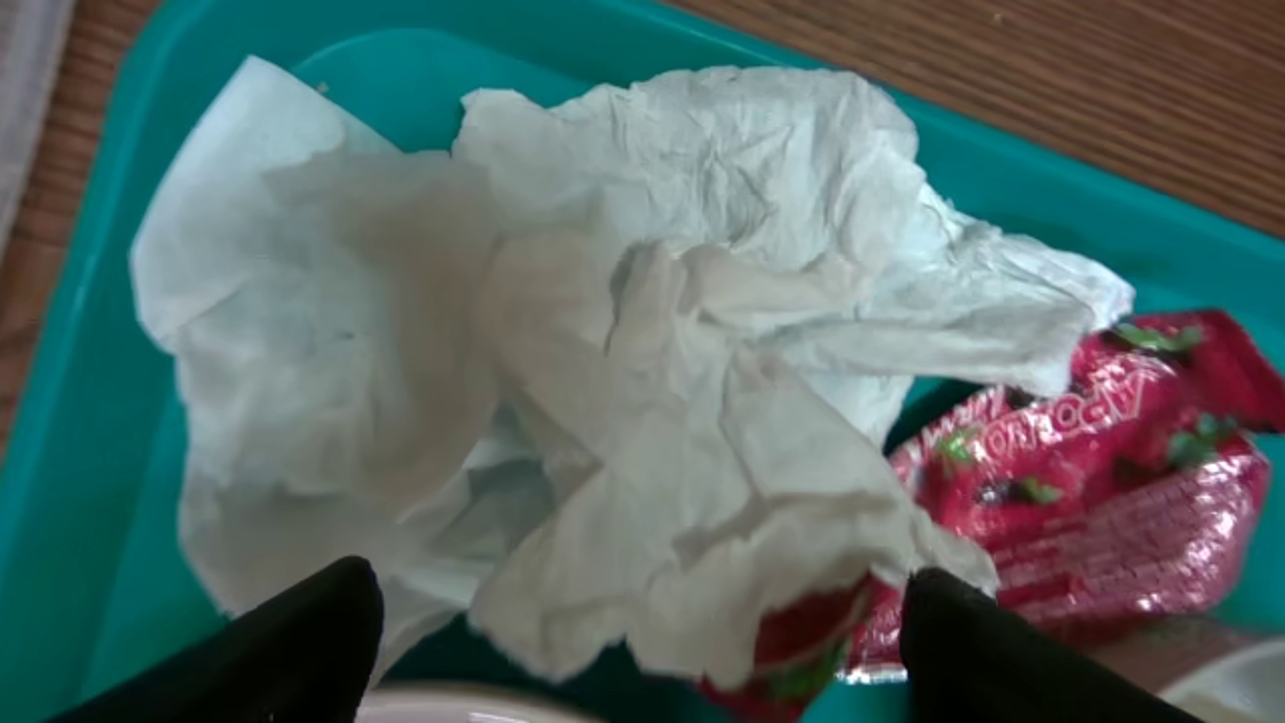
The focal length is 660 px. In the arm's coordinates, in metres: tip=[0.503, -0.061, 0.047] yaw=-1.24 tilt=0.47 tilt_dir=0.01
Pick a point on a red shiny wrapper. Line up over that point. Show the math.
Red shiny wrapper: pixel (1099, 480)
Spot straight below the gripper: (629, 573)
Gap right in the picture ≈ 0.094 m
Gap up in the picture ≈ 0.010 m
Picture right, in the arm's axes = (cos(yaw), sin(yaw)) = (cos(-1.24), sin(-1.24)) = (0.325, -0.946)
Picture up, in the arm's axes = (-sin(yaw), cos(yaw)) = (0.946, 0.325)
Move = gap right × picture right + gap up × picture up = 0.094 × (0.325, -0.946) + 0.010 × (0.946, 0.325) = (0.040, -0.086) m
New position = tip + move = (0.503, -0.061) + (0.040, -0.086) = (0.543, -0.147) m
Length of the move = √(0.040² + (-0.086)²) = 0.095 m
Already lined up (within 0.02 m)? 0.095 ≥ 0.02, so no
